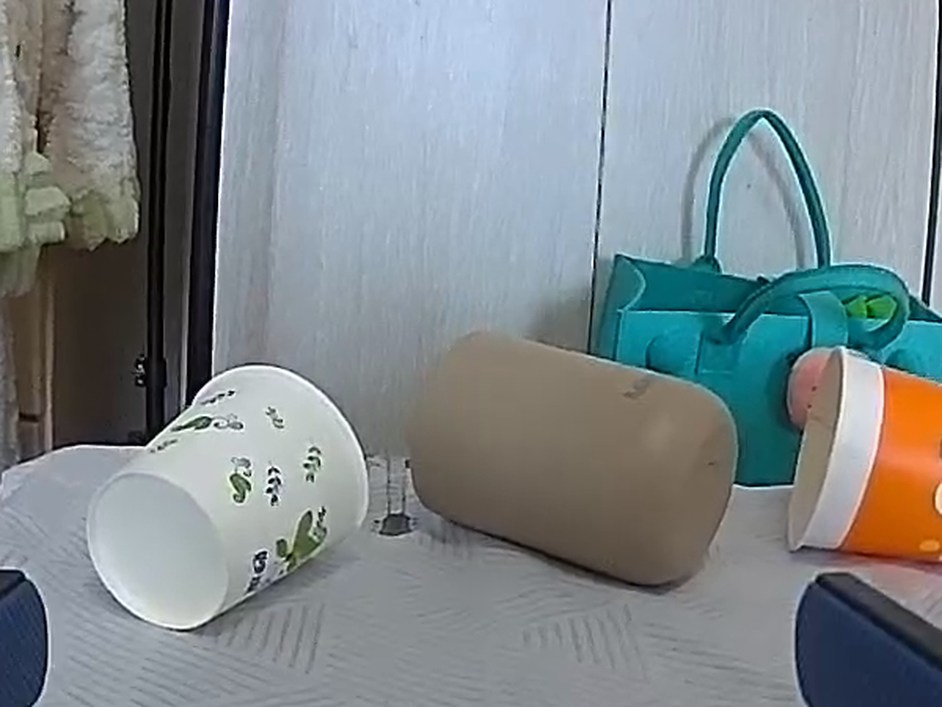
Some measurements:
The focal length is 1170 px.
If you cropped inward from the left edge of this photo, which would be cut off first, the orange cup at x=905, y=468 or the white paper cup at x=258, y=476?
The white paper cup.
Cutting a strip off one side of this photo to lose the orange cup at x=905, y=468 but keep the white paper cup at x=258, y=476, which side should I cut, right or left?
Right.
